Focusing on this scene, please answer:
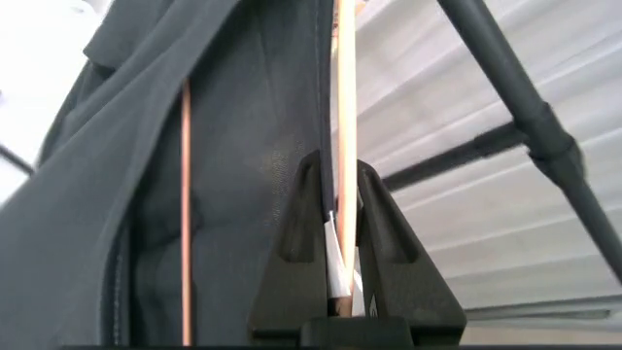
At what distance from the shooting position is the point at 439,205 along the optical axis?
3.605 ft

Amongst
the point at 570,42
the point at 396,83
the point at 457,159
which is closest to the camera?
the point at 457,159

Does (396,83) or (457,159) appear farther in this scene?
(396,83)

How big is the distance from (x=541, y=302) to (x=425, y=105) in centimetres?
91.4

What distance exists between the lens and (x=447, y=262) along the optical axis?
127.5cm

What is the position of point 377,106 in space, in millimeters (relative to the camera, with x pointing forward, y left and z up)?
(941, -203, 204)

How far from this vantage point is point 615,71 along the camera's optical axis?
685 mm

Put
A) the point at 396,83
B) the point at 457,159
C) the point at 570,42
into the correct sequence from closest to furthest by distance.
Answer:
the point at 457,159 < the point at 570,42 < the point at 396,83

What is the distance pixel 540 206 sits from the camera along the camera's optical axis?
96.3 centimetres

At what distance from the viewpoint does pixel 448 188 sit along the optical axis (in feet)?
3.402

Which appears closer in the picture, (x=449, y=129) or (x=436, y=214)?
(x=449, y=129)

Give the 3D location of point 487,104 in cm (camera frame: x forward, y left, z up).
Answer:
(82.4, -47.1, 18.5)

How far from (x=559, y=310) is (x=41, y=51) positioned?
201.0 cm

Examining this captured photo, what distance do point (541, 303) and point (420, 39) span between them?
3.579 ft

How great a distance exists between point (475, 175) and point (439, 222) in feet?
0.824

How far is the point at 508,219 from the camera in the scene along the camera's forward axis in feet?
3.390

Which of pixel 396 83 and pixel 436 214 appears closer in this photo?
pixel 396 83

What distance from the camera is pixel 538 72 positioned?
2.396 ft

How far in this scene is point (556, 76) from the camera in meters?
0.725

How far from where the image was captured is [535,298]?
1227mm

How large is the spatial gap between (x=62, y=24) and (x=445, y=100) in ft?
4.307

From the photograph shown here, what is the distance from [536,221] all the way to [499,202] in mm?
138

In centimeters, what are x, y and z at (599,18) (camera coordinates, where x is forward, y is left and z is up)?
(63.4, -59.2, 31.8)
